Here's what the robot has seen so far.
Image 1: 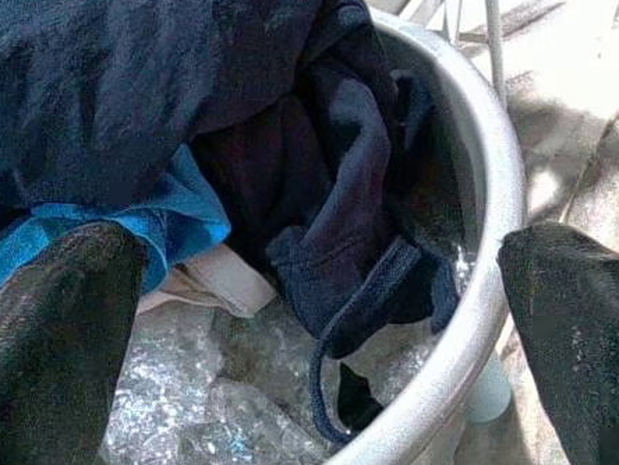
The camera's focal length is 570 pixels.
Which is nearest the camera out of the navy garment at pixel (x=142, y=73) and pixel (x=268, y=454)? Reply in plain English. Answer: The navy garment at pixel (x=142, y=73) is the nearer one.
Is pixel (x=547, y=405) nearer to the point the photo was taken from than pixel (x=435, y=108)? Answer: Yes
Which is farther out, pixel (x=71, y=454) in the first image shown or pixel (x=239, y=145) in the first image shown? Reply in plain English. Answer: Pixel (x=239, y=145) in the first image shown is deeper.
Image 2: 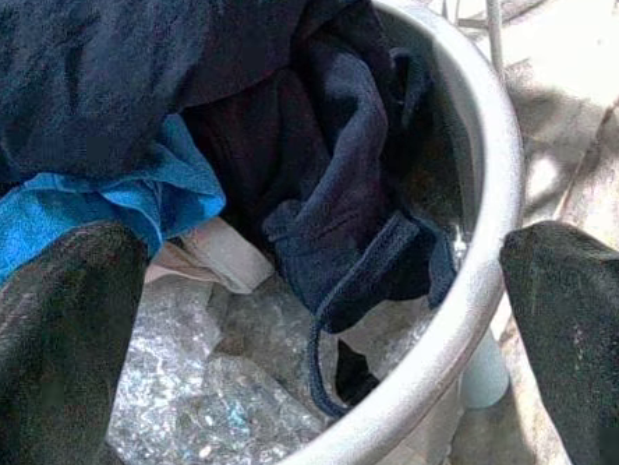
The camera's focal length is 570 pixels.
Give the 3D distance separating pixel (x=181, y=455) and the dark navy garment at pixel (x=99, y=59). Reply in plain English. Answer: 14 cm
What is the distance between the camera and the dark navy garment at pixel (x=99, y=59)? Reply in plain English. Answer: It's roughly 16 cm from the lens.
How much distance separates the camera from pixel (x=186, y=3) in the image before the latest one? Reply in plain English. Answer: Depth: 18 cm.
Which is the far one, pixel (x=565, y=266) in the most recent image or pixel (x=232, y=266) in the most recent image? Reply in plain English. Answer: Pixel (x=232, y=266) in the most recent image is further.
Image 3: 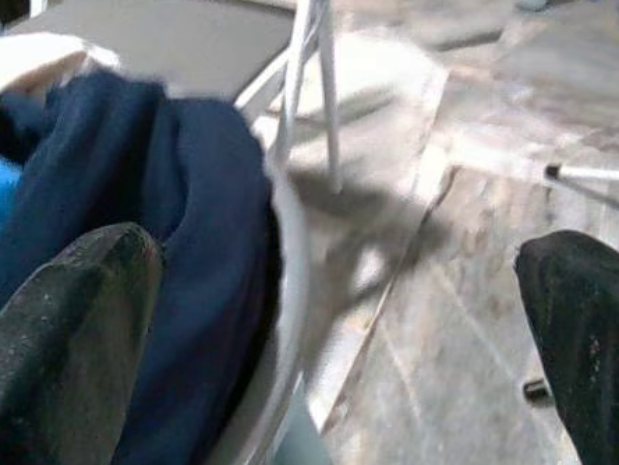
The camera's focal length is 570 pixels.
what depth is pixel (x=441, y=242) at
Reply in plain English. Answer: Maybe 98 cm.
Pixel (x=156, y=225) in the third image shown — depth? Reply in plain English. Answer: 21 cm, roughly.
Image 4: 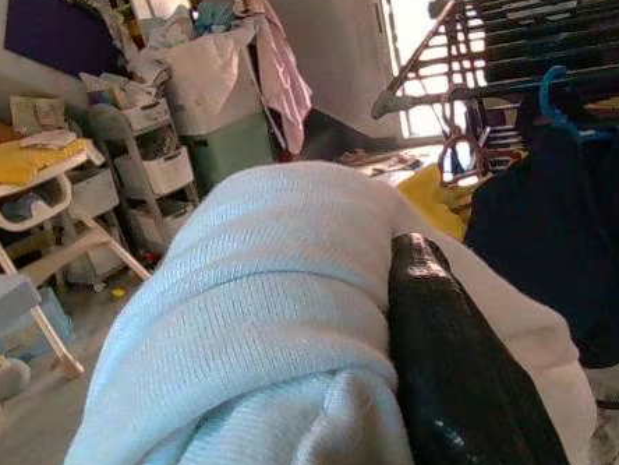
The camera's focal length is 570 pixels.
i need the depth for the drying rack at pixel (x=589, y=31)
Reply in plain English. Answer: Maybe 92 cm.
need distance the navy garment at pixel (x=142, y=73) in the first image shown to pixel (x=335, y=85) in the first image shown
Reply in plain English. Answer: ~9 cm
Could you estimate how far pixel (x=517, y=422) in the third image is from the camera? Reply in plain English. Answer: Estimated at 78 cm.
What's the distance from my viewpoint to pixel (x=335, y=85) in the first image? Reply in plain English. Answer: The depth is 22 cm.
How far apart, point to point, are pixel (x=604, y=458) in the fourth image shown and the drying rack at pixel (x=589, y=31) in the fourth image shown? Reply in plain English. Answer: Roughly 79 cm.
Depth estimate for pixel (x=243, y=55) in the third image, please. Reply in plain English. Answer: It's roughly 71 cm from the lens.
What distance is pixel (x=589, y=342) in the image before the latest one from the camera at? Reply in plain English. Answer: Estimated at 8 cm.
